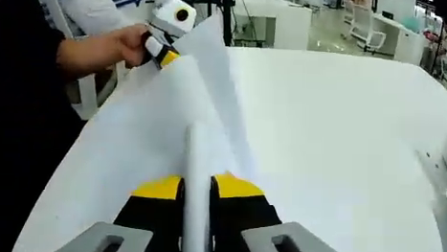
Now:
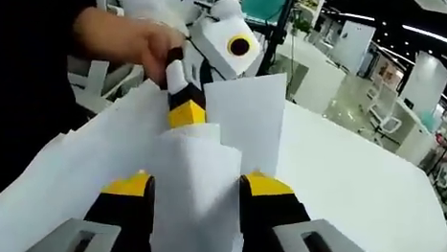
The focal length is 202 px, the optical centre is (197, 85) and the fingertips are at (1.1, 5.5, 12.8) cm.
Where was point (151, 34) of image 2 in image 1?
[122, 35]
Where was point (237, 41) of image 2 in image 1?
[179, 12]
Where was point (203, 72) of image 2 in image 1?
[167, 38]
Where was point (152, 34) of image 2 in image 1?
[122, 34]
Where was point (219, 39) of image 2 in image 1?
[168, 16]
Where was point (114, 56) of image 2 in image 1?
[97, 66]
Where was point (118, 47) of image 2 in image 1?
[97, 58]
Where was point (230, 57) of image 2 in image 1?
[178, 23]
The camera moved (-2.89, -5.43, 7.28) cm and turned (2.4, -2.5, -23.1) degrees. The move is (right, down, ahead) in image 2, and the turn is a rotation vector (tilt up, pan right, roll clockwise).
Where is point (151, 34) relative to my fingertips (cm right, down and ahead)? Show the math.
In image 1: (122, 35)
Lens distortion: too large to triangulate
Estimated depth ~ 27.8 cm
Right of the camera ~ -6.5 cm
Down from the camera ~ -7.2 cm
Offset = (right, down, depth) - fingertips = (-6.5, -7.2, 27.8) - (1.1, 5.5, 12.8) = (-7.6, -12.7, 15.0) cm
Would closing now pinch that exact spot? no
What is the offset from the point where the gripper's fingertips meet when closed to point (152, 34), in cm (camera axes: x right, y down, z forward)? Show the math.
In image 1: (122, 34)
Lens distortion: too large to triangulate
Estimated depth ~ 27.7 cm
Right of the camera ~ -6.4 cm
Down from the camera ~ -7.4 cm
Offset = (right, down, depth) - fingertips = (-6.4, -7.4, 27.7) - (1.1, 5.5, 12.8) = (-7.5, -12.9, 14.9) cm
Would closing now pinch that exact spot? no
